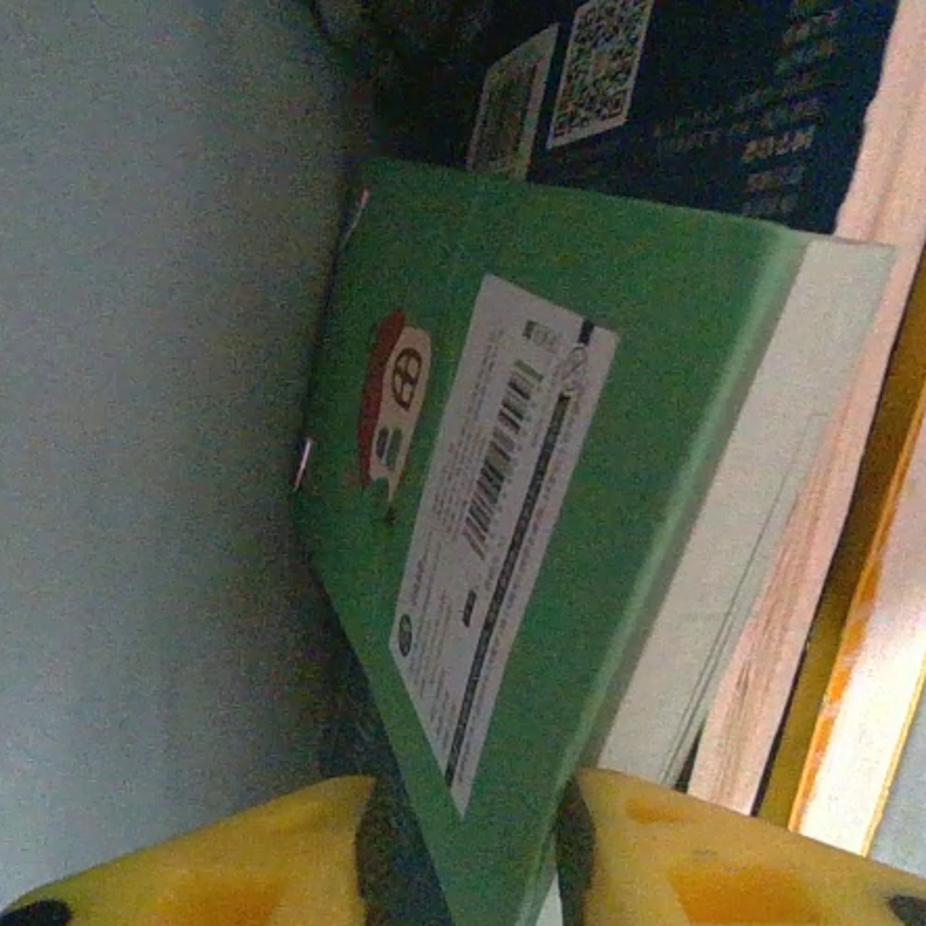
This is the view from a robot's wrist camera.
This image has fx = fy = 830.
Q1. What's the camera's distance to the green book in inches?
A1. 4.1 inches.

Q2. With depth held fixed, what translation aligns the gripper with the green book in inches?
A2. Right by 0.3 inches and up by 1.6 inches.

